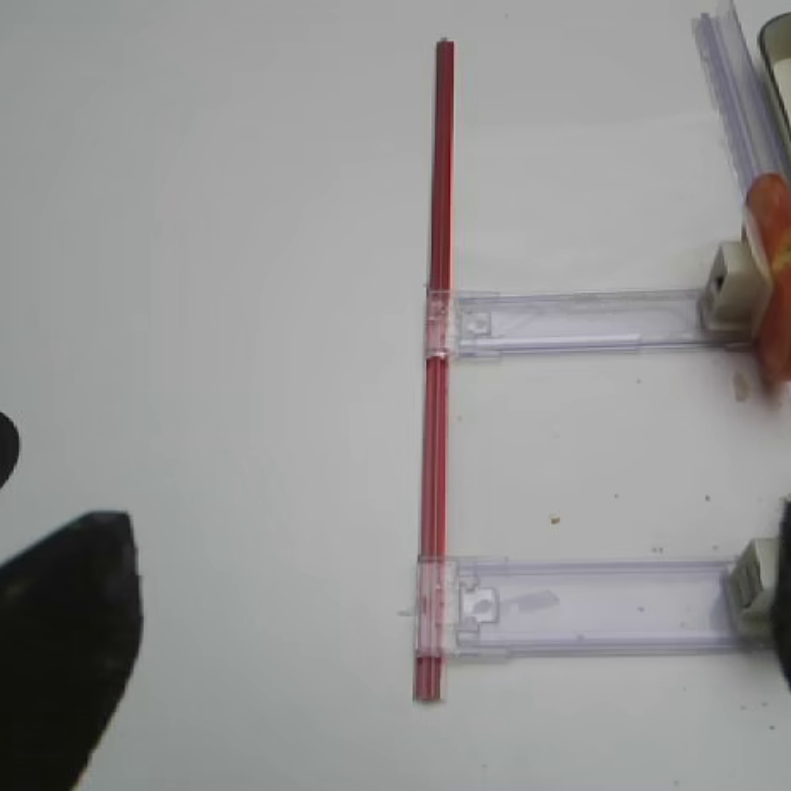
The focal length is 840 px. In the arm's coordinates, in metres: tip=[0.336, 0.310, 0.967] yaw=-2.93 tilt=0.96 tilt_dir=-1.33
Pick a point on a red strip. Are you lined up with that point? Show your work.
Red strip: pixel (435, 446)
Spot straight below the gripper: (471, 785)
Gap right in the image ~ -0.014 m
Gap up in the image ~ 0.137 m
Image right, in the arm's axes = (cos(yaw), sin(yaw)) = (cos(-2.93), sin(-2.93)) = (-0.978, -0.210)
Image up, in the arm's axes = (-sin(yaw), cos(yaw)) = (0.210, -0.978)
Move = gap right * image right + gap up * image up = -0.014 * (-0.978, -0.210) + 0.137 * (0.210, -0.978) = (0.042, -0.131) m
New position = tip + move = (0.336, 0.310) + (0.042, -0.131) = (0.378, 0.179) m
Length of the move = sqrt(0.042**2 + (-0.131)**2) = 0.138 m
Lined up (within 0.02 m)? 0.138 >= 0.02, so no
